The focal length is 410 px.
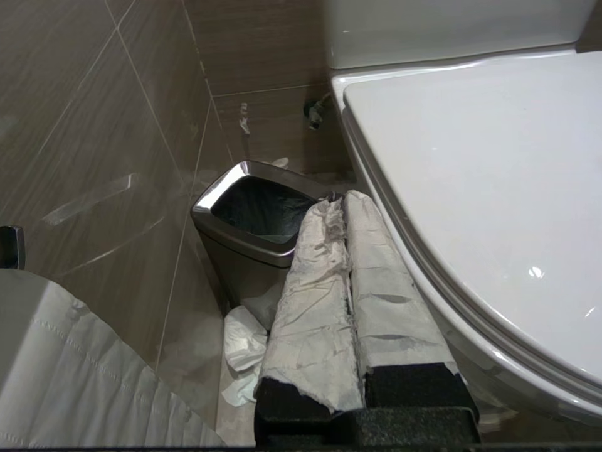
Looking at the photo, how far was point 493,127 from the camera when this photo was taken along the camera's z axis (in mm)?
510

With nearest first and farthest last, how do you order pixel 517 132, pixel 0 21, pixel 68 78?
pixel 0 21 → pixel 68 78 → pixel 517 132

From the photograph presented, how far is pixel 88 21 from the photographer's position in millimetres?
458

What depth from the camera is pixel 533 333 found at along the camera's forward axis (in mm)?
343

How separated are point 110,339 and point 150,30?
548 mm

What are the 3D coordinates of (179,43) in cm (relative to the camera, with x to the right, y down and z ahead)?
(-23.2, -34.7, 76.9)

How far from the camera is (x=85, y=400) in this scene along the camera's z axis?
218mm

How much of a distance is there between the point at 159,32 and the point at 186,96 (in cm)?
13.3

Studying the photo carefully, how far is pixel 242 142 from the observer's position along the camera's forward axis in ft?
3.605

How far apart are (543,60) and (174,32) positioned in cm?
62.1

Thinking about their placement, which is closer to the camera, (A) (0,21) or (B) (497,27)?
(A) (0,21)

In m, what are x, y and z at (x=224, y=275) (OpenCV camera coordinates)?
(-0.145, 0.095, 0.770)

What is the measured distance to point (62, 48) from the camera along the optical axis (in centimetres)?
40.9

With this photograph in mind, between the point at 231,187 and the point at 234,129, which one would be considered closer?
the point at 231,187

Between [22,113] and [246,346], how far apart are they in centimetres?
58.1

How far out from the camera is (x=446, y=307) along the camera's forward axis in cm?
39.7

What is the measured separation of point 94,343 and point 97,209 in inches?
9.99

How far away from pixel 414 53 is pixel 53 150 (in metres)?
0.524

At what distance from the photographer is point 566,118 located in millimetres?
502

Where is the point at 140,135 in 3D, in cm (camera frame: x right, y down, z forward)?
(-22.6, -12.7, 56.9)

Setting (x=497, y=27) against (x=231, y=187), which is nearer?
(x=497, y=27)

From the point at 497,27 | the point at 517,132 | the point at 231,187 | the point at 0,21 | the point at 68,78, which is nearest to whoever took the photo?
the point at 0,21

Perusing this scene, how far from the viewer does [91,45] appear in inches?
18.13
